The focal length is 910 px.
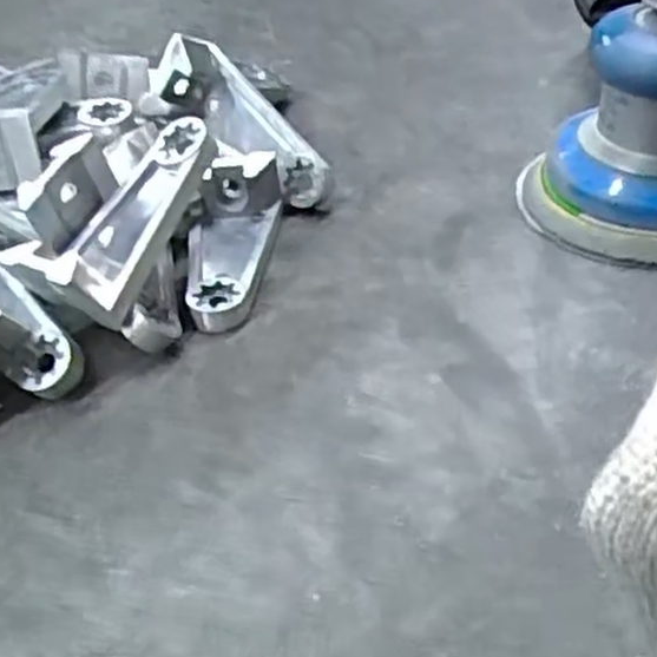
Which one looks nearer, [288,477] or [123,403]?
[288,477]

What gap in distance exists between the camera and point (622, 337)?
1.172ft

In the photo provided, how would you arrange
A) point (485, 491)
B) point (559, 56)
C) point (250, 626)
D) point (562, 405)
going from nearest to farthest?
point (250, 626) < point (485, 491) < point (562, 405) < point (559, 56)

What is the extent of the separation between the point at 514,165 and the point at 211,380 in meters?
0.215

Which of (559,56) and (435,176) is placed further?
(559,56)

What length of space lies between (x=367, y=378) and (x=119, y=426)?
0.094 meters

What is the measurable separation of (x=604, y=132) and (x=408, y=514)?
214 mm

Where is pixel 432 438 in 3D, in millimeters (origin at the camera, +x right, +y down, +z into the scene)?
(37, 39, 320)

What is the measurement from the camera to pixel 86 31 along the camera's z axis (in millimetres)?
647

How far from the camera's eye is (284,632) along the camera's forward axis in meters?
0.261

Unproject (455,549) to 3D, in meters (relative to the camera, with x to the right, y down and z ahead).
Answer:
(0.040, 0.069, 0.279)

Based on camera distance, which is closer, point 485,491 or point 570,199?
point 485,491

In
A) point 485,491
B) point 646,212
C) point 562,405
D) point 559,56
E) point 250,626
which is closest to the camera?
point 250,626

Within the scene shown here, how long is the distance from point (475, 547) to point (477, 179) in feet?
0.787

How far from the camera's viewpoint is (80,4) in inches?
26.67

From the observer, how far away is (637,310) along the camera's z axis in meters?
0.371

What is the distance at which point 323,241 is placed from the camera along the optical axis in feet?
1.403

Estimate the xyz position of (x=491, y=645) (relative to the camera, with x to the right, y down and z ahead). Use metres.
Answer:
(0.046, 0.090, 0.251)

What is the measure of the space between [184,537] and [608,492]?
0.551 feet

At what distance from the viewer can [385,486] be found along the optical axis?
0.304 metres

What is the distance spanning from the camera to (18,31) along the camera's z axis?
0.651 m

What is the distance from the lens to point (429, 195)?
0.455 m

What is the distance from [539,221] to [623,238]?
4.4 centimetres
